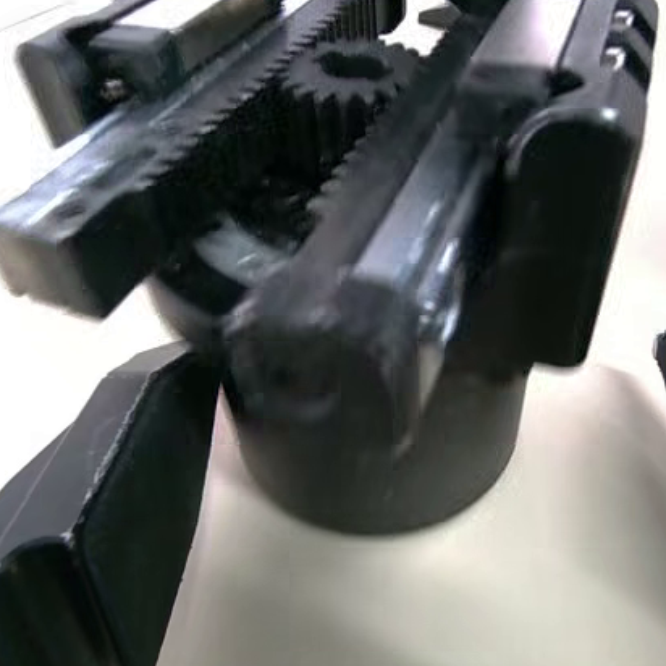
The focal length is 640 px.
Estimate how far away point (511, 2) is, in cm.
7.9
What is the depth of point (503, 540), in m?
0.096
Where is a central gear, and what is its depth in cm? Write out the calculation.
Location: (340, 81)
Edge pixels: (286, 148), (378, 40)
Size in the image = √((378 - 286)² + (148 - 40)²) = 142 px
Actual size ≈ 1.7 cm
Distance from the camera = focal length · actual size / size in the image = 640 · 1.7 / 142 = 7.7 cm
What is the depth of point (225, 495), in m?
0.104
